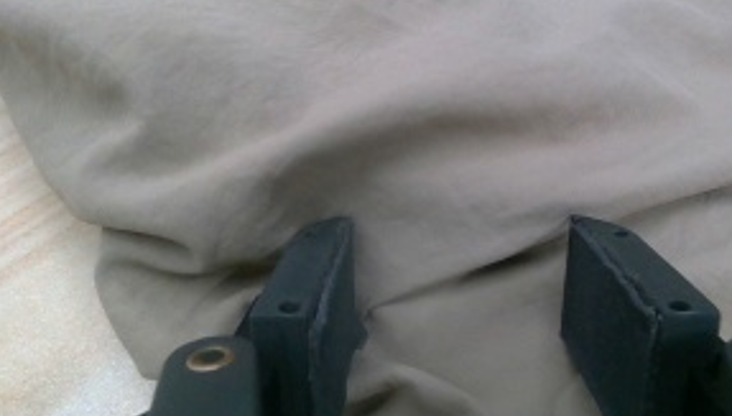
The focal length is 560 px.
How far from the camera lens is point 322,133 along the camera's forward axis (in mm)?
98

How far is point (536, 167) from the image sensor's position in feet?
0.342

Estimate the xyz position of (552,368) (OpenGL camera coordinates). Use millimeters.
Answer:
(32, -27, -91)

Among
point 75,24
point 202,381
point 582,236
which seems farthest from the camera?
point 75,24

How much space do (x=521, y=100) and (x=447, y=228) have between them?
30mm

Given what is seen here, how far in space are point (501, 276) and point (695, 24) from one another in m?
0.087

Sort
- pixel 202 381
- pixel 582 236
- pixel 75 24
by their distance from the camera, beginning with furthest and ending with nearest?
1. pixel 75 24
2. pixel 582 236
3. pixel 202 381

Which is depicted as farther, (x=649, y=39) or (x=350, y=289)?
(x=649, y=39)

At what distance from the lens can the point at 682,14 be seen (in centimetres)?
13.1

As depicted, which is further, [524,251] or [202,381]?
[524,251]

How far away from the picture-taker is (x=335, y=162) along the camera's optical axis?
9.9 centimetres

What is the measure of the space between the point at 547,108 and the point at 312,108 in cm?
4.6

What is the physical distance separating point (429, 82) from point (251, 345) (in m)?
0.059

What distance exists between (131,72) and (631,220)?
0.096m

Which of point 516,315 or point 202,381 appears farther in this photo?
point 516,315

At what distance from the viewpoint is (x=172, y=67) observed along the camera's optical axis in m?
0.103

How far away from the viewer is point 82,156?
101 mm

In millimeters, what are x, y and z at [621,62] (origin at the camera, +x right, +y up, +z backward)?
(55, 31, -116)

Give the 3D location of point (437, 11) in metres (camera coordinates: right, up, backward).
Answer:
(0.016, 0.043, -0.123)

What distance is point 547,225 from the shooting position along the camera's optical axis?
9.9 cm

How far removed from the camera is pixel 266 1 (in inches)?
4.66

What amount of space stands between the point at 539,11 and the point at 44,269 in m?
0.120

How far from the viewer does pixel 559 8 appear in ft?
0.420
